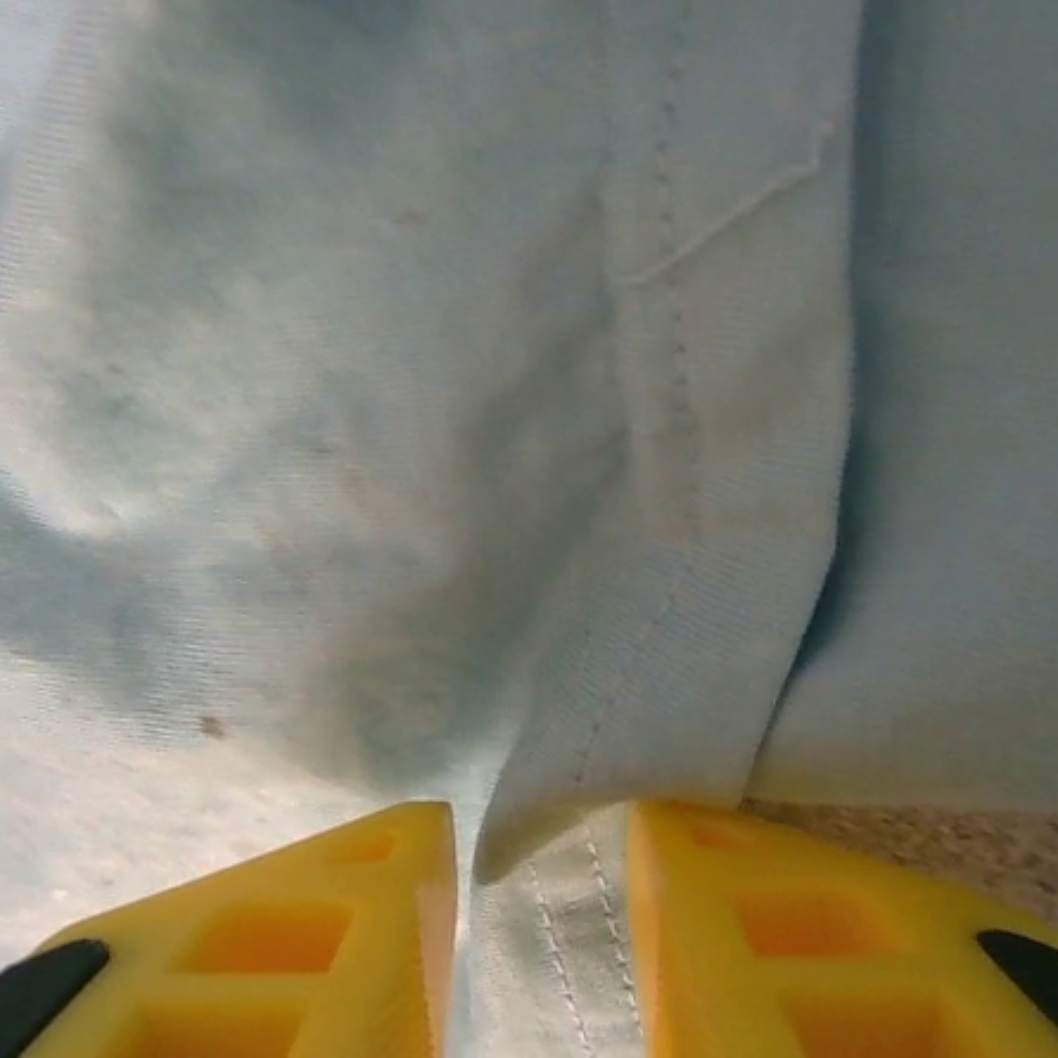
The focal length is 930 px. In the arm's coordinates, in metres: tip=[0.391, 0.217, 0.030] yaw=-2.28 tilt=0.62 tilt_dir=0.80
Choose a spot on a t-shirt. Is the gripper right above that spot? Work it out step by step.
T-shirt: at (361, 394)
Where the gripper would land: (540, 840)
Gap right in the image ≈ -0.022 m
Gap up in the image ≈ 0.042 m
Image right, in the arm's axes = (cos(yaw), sin(yaw)) = (cos(-2.28), sin(-2.28)) = (-0.651, -0.759)
Image up, in the arm's axes = (-sin(yaw), cos(yaw)) = (0.759, -0.651)
Move = gap right · image right + gap up · image up = -0.022 · (-0.651, -0.759) + 0.042 · (0.759, -0.651) = (0.046, -0.011) m
New position = tip + move = (0.391, 0.217) + (0.046, -0.011) = (0.437, 0.206) m
Length of the move = √(0.046² + (-0.011)²) = 0.047 m
Lined up (within 0.02 m)? 0.047 ≥ 0.02, so no
